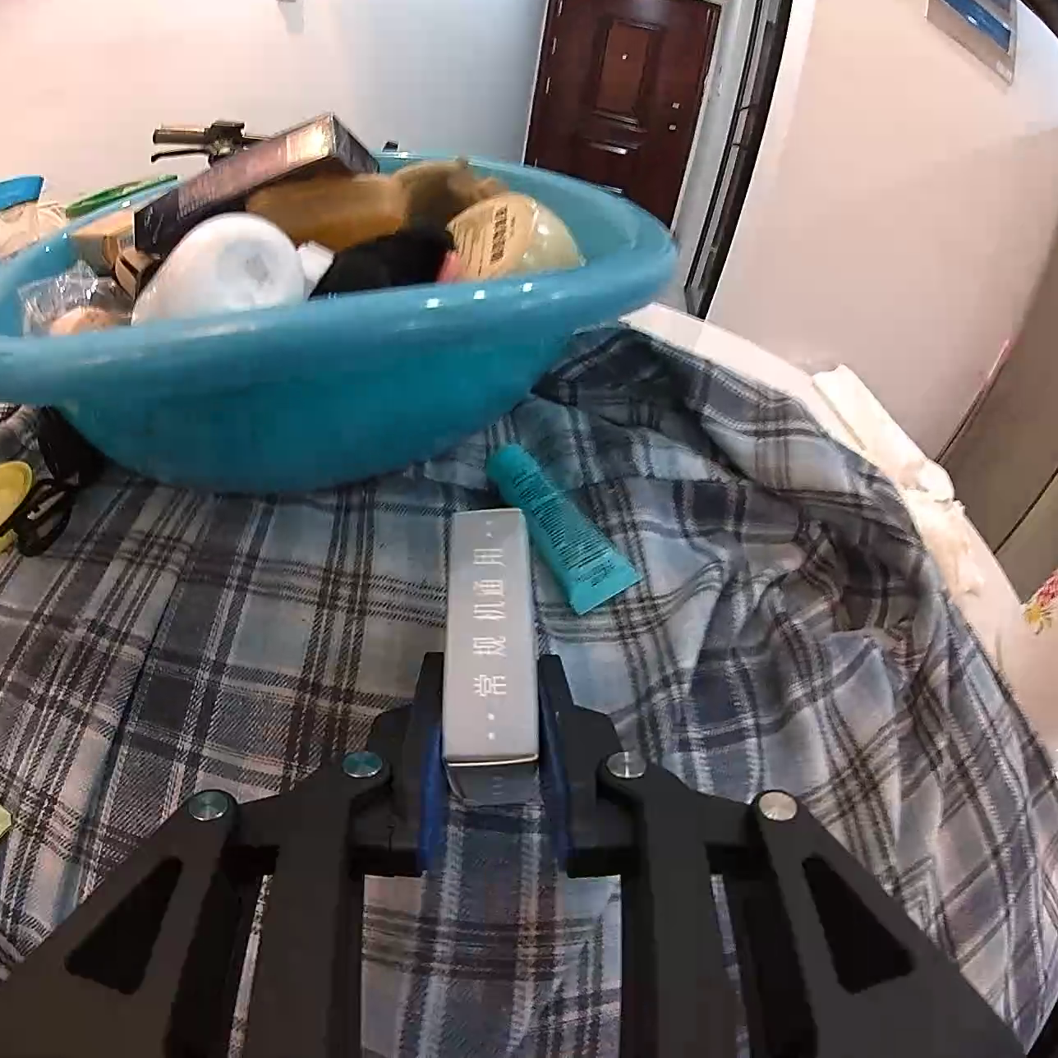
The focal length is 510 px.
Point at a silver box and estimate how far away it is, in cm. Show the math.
Position in the image: (493, 638)
Edge pixels: (445, 656), (535, 656)
Size in pixels = 535 − 445 = 90 px
Real size ≈ 1.9 cm
Depth = focal length × real size ÷ size in pixels = 510 × 1.9 ÷ 90 = 10.8 cm
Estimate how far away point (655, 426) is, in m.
0.226
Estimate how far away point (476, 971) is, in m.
0.087
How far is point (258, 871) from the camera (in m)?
0.062
